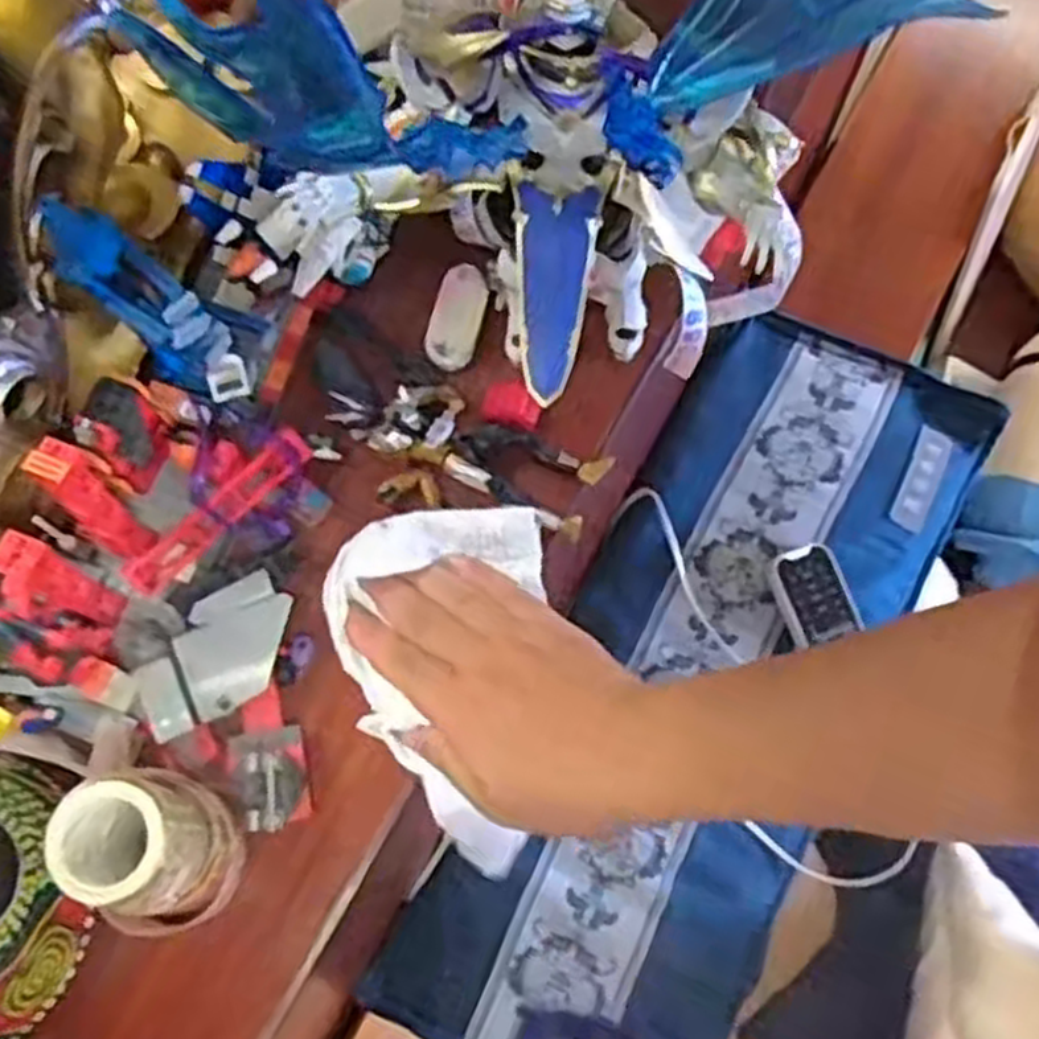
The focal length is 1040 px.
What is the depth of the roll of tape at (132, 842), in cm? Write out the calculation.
Edges: (44, 852), (246, 852)
True size ≈ 7.9 cm
Apparent size = 246 - 44 = 202 px
Depth = focal length × true size / apparent size = 1040 × 7.9 / 202 = 40.7 cm
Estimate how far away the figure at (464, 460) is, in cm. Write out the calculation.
Edges: (327, 414), (611, 469)
True size ≈ 13.8 cm
Apparent size = √((611 - 327)² + (469 - 414)²) = 289 px
Depth = focal length × true size / apparent size = 1040 × 13.8 / 289 = 49.7 cm
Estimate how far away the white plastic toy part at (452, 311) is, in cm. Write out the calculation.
Edges: (473, 265), (442, 370)
True size ≈ 5.6 cm
Apparent size = √((473 - 442)² + (370 - 265)²) = 109 px
Depth = focal length × true size / apparent size = 1040 × 5.6 / 109 = 53.4 cm
